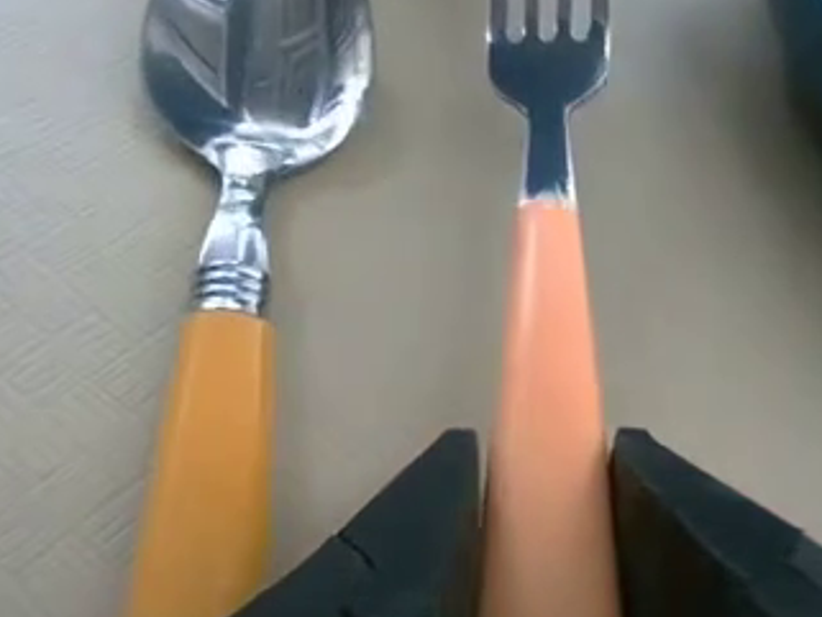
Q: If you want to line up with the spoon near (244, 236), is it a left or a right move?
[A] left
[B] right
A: [A] left
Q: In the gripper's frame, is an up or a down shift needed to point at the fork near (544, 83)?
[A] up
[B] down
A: [A] up
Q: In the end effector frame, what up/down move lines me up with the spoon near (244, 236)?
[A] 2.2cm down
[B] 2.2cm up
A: [B] 2.2cm up
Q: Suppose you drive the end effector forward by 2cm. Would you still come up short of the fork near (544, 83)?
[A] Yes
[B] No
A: [A] Yes
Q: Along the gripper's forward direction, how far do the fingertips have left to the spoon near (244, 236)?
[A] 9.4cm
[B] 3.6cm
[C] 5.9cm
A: [B] 3.6cm
